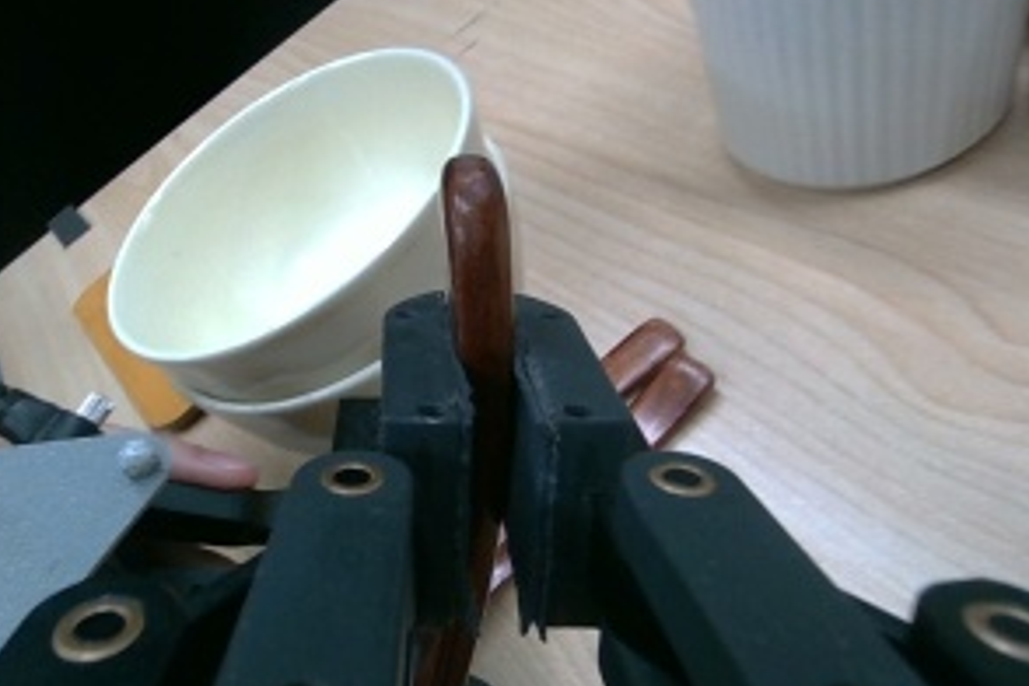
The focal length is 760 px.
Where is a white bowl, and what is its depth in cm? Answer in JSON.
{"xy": [281, 243], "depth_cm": 27.0}
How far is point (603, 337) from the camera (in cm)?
24.5
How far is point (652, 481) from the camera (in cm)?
6.9
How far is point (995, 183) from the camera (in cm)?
21.8
